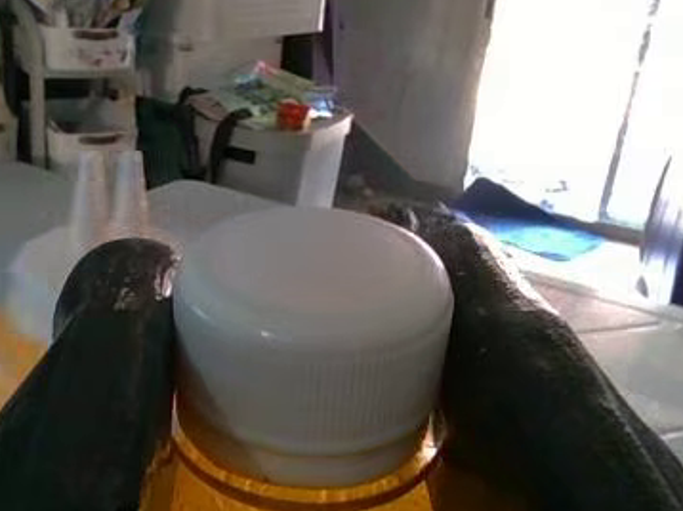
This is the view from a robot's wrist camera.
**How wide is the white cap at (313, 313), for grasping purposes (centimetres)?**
~2.5 centimetres

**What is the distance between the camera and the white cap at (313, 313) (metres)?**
~0.070 metres

